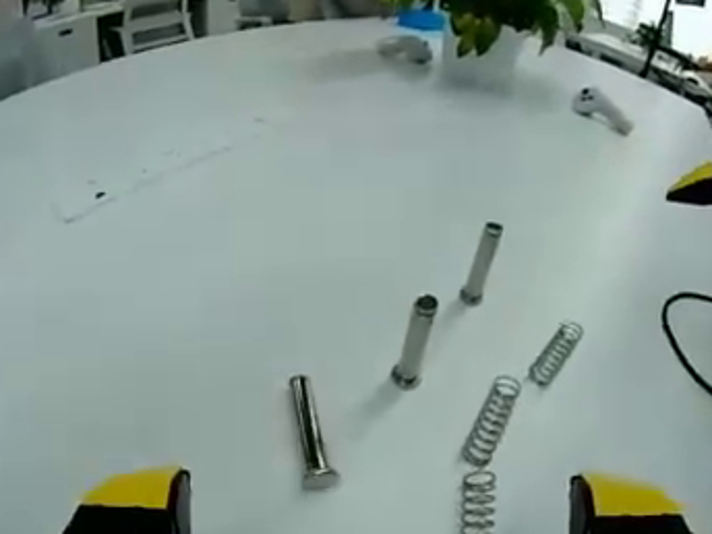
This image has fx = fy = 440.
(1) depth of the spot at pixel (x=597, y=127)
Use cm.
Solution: ~65.2 cm.
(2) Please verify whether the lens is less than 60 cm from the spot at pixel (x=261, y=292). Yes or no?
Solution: Yes.
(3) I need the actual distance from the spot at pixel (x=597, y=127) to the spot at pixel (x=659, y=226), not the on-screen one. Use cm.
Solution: ~33.1 cm.
